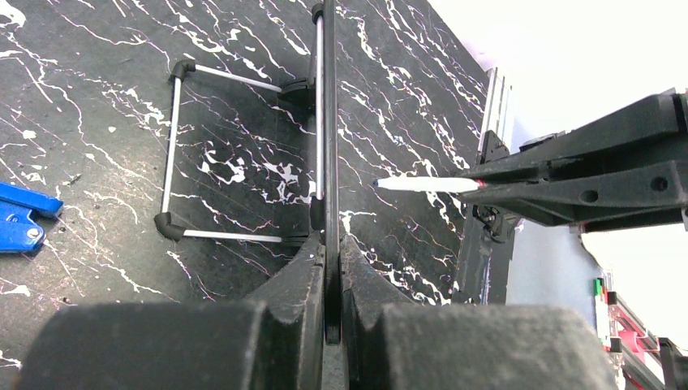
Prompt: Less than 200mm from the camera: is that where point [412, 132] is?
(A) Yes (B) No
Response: B

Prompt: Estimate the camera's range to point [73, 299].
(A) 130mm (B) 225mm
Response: B

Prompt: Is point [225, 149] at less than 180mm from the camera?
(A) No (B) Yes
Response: A

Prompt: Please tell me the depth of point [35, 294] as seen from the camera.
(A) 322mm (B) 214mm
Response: B

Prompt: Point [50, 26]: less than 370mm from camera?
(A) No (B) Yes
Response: B

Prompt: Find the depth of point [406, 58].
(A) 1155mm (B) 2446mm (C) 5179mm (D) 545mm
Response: D

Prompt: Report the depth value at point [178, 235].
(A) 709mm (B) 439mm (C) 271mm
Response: C

